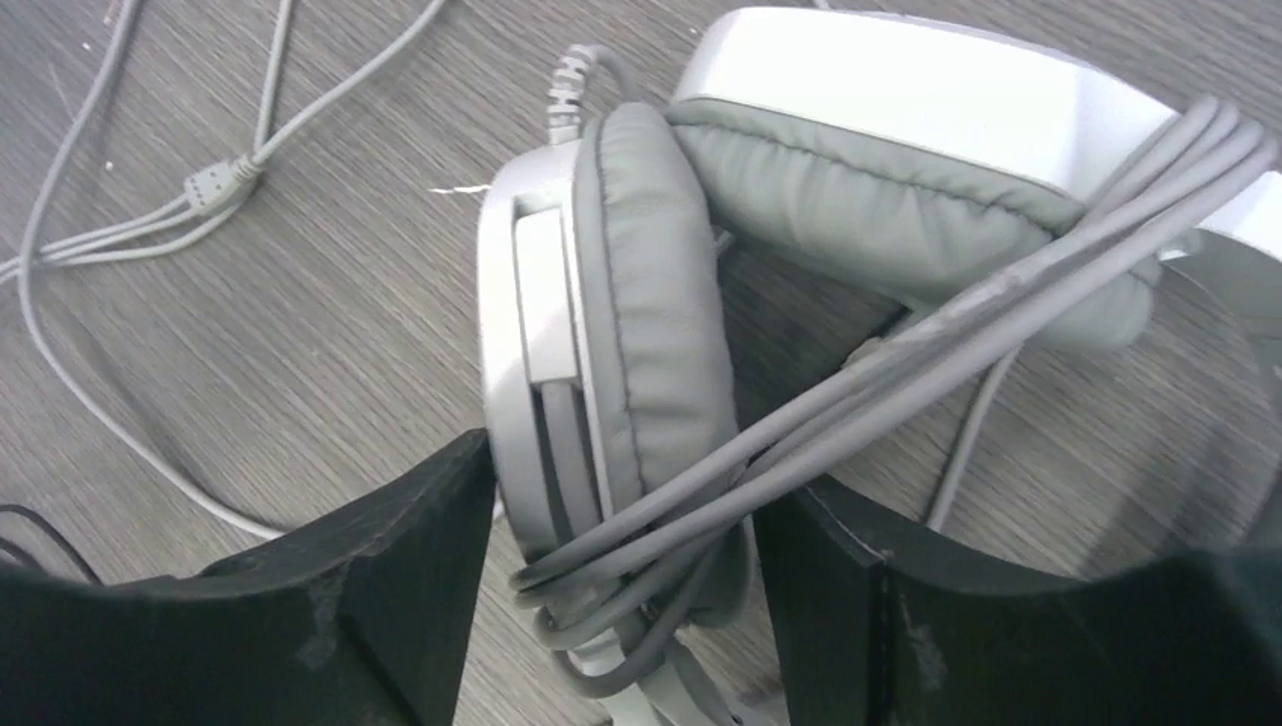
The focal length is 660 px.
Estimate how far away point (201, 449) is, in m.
0.243
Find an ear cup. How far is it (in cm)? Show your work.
Location: (643, 227)
Edges: (584, 310), (719, 298)
Size in the image = sqrt((719 - 584)^2 + (310 - 298)^2) = 136 px
Real size ≈ 2.3 cm
Distance = focal length * real size / size in the image = 660 * 2.3 / 136 = 11.2 cm
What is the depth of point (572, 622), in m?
0.118
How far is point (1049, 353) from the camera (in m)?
0.186
